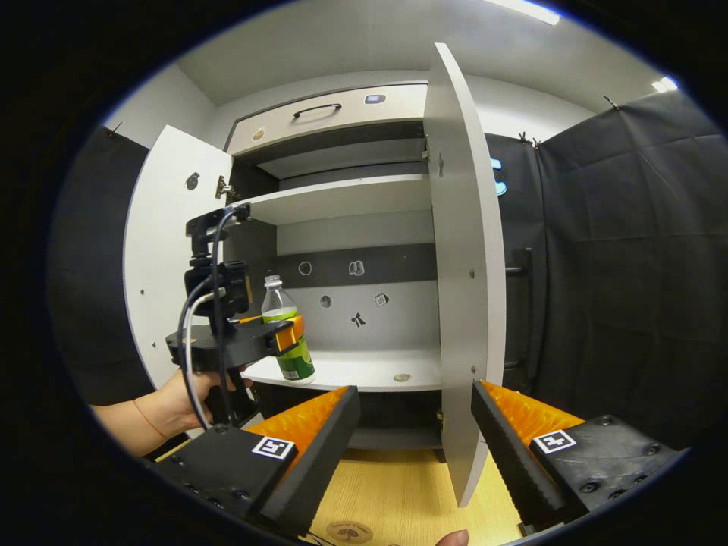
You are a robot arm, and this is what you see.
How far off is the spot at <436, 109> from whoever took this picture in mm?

~260 mm

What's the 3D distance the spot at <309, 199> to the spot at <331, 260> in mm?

~255 mm

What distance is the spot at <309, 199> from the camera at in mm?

~529 mm

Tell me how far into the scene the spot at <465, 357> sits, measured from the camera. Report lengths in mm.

~228 mm

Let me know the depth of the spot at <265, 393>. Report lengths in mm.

~547 mm

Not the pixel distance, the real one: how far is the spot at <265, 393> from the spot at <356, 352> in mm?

~302 mm

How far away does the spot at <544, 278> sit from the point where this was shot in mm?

~879 mm

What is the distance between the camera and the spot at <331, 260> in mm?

~736 mm

